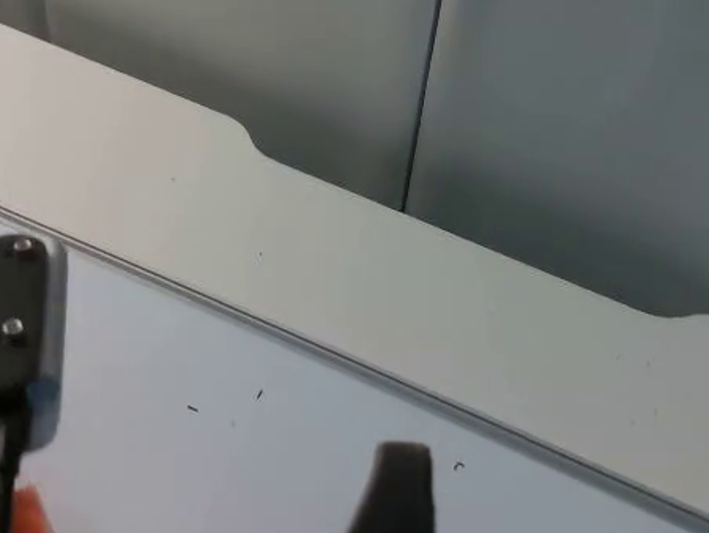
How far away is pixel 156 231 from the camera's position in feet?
2.349

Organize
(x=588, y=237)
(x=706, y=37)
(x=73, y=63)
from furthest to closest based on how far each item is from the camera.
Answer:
1. (x=73, y=63)
2. (x=588, y=237)
3. (x=706, y=37)

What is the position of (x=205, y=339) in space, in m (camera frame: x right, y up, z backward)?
(-0.099, -0.049, -0.640)

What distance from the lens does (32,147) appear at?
2.520 ft

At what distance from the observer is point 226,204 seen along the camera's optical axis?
2.452ft

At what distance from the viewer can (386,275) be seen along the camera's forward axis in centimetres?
71.0

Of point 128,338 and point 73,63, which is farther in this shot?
point 73,63

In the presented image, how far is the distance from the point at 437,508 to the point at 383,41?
1.191ft

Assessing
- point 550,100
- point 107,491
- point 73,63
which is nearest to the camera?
point 107,491

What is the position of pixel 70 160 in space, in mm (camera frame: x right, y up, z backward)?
(-223, 84, -763)

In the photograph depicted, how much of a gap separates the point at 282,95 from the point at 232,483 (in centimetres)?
38.4

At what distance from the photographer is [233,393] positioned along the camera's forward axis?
2.003 feet

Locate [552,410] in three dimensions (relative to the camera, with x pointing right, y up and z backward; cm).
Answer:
(13.1, -9.5, -63.4)

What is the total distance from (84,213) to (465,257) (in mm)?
288

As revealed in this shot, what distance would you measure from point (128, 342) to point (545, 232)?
0.344 m

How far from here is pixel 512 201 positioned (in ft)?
2.533

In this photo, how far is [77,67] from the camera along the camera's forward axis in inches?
33.69

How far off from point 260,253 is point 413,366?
0.148m

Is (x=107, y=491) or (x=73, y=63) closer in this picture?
(x=107, y=491)

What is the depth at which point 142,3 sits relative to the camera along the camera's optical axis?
2.791ft

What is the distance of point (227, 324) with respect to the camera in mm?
652

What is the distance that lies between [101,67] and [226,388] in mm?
384
